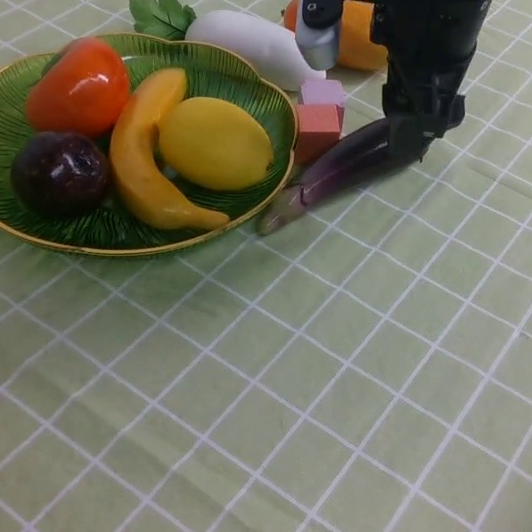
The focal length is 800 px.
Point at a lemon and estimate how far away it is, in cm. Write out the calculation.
Position in the image: (217, 152)
Edges: (163, 118), (266, 170)
Apparent size = sqrt((266 - 163)^2 + (170 - 118)^2) = 115 px
True size ≈ 8.3 cm
Depth = focal length * true size / apparent size = 800 * 8.3 / 115 = 57.7 cm
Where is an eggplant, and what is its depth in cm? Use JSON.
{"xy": [360, 161], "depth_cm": 59.4}
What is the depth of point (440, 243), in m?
0.61
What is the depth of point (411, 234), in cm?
61.8
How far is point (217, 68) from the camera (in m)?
0.67
